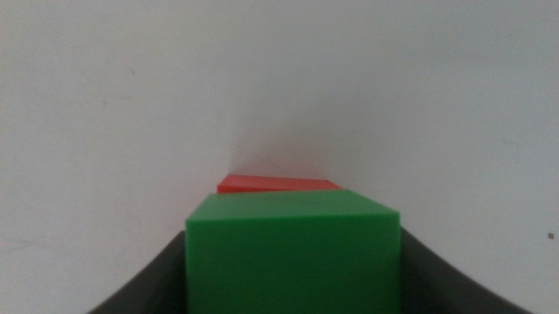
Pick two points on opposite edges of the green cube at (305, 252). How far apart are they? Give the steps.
Physical size ≈ 5.1 cm
Edges: (186, 252), (399, 252)
Apparent size = 399 − 186 = 213 px
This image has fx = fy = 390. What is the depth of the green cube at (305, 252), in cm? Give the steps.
Depth = focal length × physical size / apparent size = 390 × 5.1 / 213 = 9.3 cm
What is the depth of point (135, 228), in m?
0.179
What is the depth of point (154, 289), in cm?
8.5
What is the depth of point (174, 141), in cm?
17.9
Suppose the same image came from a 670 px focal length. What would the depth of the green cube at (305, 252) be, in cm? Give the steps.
Depth = focal length × physical size / apparent size = 670 × 5.1 / 213 = 16.0 cm
